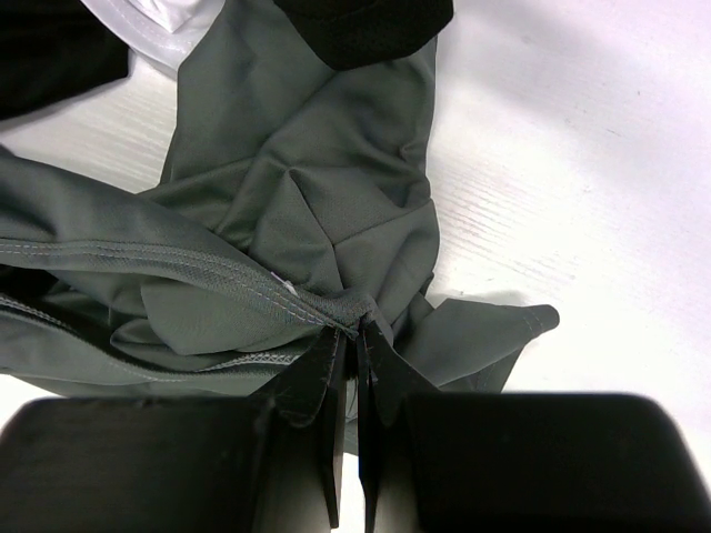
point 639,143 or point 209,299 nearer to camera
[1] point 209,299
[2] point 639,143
1

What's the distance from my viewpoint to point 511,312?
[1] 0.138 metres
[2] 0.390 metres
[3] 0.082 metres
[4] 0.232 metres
4

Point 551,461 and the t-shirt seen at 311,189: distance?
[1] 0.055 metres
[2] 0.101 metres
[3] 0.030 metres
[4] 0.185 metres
4

